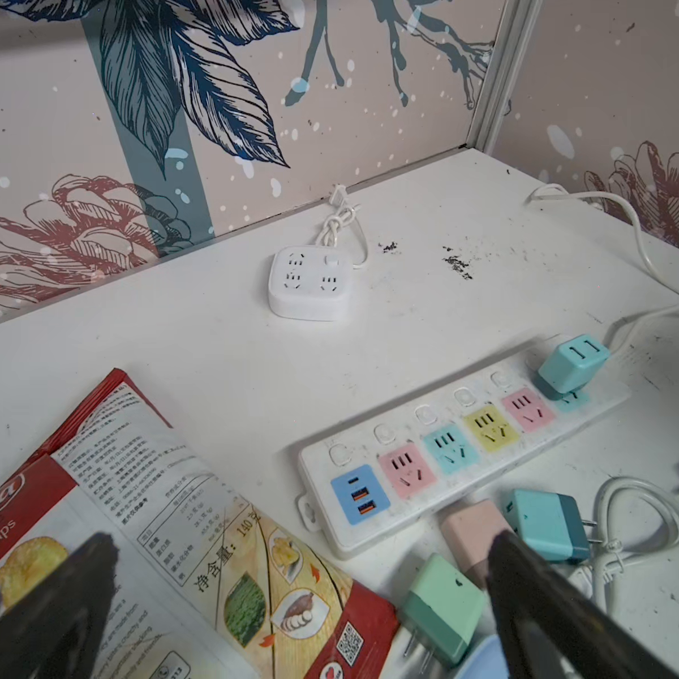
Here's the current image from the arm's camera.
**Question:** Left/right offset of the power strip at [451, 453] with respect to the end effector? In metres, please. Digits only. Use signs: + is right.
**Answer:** 0.13

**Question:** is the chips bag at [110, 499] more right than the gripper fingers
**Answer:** No

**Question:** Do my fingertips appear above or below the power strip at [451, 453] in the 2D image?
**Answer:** Below

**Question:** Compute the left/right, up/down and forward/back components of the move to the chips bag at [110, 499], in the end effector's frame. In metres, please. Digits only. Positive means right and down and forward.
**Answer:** -0.12, 0.11, 0.11

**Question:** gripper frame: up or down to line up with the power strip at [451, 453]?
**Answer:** down

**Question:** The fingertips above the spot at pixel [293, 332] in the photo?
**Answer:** No

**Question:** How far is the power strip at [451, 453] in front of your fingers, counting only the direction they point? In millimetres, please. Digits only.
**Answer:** 169

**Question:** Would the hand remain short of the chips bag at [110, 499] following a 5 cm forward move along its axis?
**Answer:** Yes

